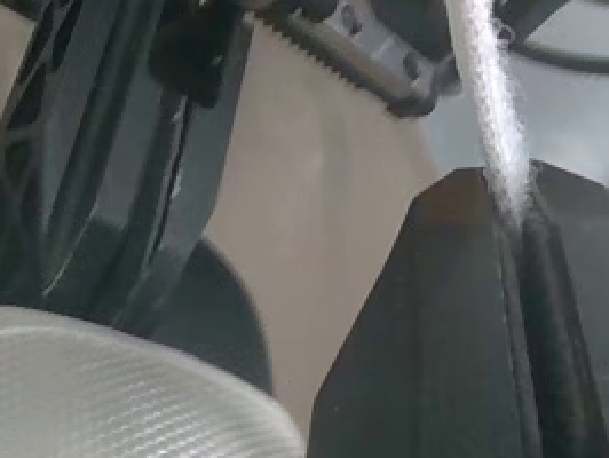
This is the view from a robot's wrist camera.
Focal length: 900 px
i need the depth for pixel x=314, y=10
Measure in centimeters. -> 16.2 cm
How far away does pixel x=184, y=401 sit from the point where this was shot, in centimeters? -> 13.4 cm
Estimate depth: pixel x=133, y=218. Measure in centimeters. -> 14.3 cm
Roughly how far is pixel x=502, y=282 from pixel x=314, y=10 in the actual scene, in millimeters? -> 103 mm
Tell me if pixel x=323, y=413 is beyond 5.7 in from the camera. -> no
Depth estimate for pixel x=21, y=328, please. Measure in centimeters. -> 12.8 cm
